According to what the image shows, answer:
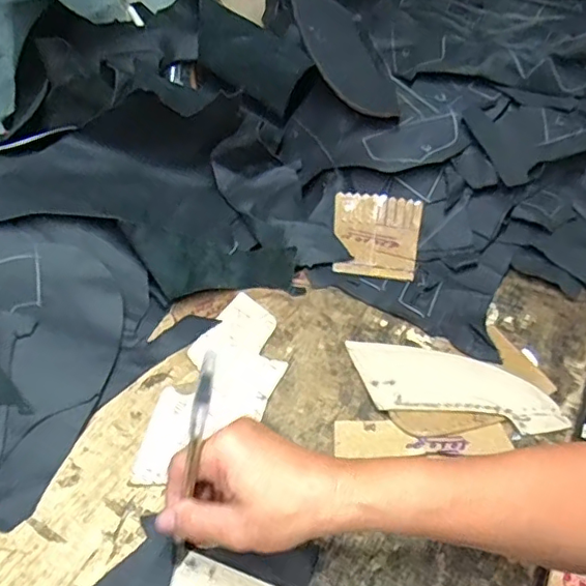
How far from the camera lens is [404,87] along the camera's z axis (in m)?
0.605

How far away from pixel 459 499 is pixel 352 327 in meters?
0.225

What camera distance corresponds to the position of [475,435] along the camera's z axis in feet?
1.471

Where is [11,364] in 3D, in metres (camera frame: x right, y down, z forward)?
(-0.210, 0.054, 0.436)

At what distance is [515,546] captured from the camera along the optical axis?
313mm

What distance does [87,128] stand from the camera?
573 mm

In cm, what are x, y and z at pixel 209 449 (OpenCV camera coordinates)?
(-4.8, 9.0, 33.4)

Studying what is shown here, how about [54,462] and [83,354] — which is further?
[83,354]

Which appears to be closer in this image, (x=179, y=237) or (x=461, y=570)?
(x=461, y=570)

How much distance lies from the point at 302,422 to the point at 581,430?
0.755 ft

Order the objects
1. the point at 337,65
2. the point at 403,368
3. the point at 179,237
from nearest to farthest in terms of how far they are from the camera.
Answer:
the point at 403,368
the point at 179,237
the point at 337,65

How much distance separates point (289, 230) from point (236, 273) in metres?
0.071

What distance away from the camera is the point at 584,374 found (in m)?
0.499

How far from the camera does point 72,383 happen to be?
444mm

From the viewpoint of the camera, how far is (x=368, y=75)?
2.014ft

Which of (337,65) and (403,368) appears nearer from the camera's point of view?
(403,368)

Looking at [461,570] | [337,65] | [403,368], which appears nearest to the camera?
[461,570]

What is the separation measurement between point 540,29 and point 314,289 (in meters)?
0.385

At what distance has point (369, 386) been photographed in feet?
1.559

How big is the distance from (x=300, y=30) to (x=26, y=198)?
1.156 ft

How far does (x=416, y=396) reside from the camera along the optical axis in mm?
466

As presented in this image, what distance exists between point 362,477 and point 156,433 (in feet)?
0.593

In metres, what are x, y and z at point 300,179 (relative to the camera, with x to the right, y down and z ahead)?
(0.008, -0.118, 0.608)
